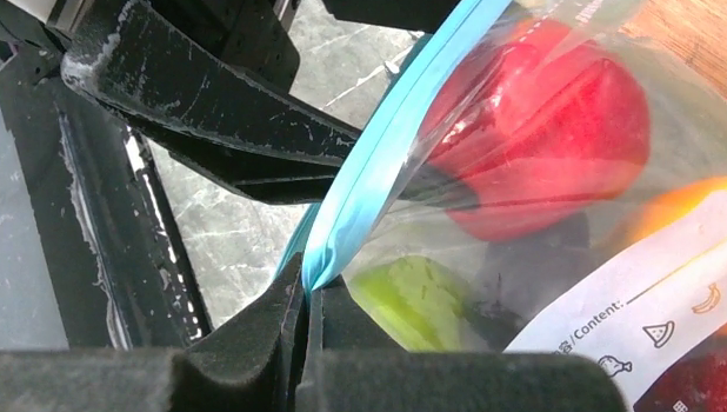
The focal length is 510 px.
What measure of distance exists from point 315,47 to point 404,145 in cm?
26.0

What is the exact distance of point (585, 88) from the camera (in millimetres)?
160

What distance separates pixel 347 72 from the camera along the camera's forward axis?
1.131ft

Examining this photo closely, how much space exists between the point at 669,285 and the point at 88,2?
16.8cm

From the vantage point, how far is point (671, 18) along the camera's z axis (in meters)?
0.273

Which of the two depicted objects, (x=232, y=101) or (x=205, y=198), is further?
(x=205, y=198)

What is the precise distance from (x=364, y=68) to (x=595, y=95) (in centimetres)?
20.2

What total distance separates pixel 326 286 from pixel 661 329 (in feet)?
0.322

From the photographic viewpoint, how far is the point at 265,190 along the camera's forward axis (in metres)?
0.183

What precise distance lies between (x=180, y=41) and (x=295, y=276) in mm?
59

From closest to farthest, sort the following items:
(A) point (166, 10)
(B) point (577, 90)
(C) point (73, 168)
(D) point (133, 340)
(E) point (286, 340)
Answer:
(E) point (286, 340)
(A) point (166, 10)
(B) point (577, 90)
(D) point (133, 340)
(C) point (73, 168)

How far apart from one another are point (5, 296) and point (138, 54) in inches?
16.54

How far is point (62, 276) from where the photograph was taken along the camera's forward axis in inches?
15.54

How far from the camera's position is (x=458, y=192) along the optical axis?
16.2cm

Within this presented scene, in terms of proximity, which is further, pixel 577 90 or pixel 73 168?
pixel 73 168

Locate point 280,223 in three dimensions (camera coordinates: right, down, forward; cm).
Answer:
(-5.7, 1.2, 34.3)

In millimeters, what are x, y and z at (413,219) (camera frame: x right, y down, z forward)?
(15, 4, 161)

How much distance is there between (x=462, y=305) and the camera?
16.0cm

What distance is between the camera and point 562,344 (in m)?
0.146

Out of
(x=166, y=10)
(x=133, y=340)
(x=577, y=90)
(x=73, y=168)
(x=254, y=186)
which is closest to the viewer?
(x=166, y=10)

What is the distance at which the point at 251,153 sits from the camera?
0.164 m

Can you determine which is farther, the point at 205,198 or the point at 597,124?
the point at 205,198

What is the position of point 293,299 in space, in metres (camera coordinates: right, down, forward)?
(-0.015, 0.019, 0.104)
